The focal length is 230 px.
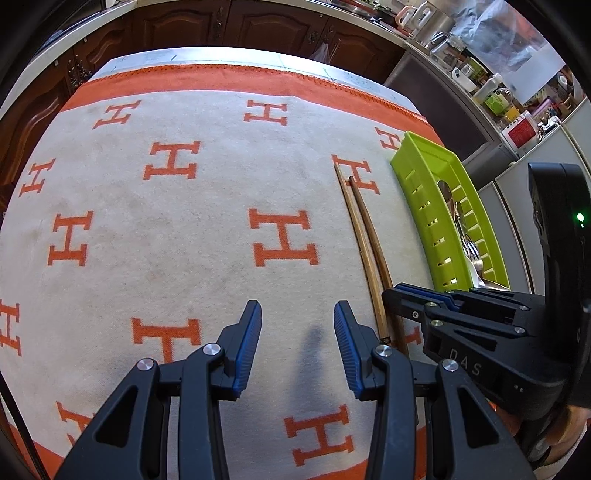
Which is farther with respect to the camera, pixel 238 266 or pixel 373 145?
pixel 373 145

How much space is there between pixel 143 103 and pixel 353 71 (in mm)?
972

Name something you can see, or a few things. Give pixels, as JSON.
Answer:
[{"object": "crowded kitchen counter", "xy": [491, 88]}]

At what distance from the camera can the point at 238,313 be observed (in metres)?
0.135

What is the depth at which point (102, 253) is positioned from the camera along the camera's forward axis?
4.59 inches

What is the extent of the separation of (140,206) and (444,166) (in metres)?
0.367

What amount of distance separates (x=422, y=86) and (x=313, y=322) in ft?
3.122

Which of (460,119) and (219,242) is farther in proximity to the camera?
(460,119)

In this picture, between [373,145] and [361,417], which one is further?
[373,145]

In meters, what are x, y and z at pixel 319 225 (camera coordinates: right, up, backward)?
(0.020, 0.020, -0.177)

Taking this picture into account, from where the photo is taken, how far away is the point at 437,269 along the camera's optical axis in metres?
0.192

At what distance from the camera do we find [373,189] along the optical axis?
8.46 inches

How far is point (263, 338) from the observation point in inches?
5.27

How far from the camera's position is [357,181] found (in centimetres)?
21.1

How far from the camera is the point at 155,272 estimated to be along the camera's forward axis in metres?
0.127

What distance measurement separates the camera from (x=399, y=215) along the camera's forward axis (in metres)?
0.214

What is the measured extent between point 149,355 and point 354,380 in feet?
0.383

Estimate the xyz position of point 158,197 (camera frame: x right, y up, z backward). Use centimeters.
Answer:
(-10.1, 4.0, -14.4)
